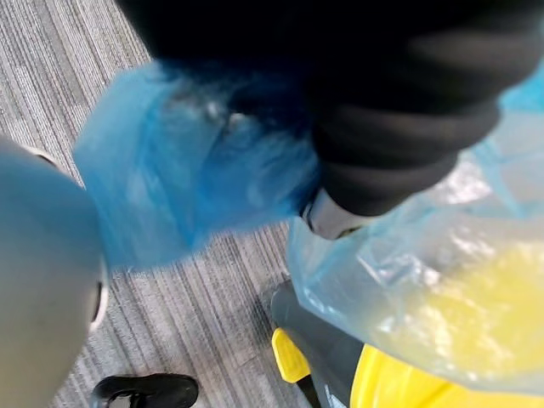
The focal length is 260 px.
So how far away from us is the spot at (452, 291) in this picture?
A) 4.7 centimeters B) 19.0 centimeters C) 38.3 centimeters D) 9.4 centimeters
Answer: B
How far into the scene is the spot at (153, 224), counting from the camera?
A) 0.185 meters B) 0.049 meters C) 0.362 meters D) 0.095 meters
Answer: D
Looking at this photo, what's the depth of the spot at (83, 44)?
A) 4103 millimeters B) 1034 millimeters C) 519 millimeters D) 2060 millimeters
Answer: C
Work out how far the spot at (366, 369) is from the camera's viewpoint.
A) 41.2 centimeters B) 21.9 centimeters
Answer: B
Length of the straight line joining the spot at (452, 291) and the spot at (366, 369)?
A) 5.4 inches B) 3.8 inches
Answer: B
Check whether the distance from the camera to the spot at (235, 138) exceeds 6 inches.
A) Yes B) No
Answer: B
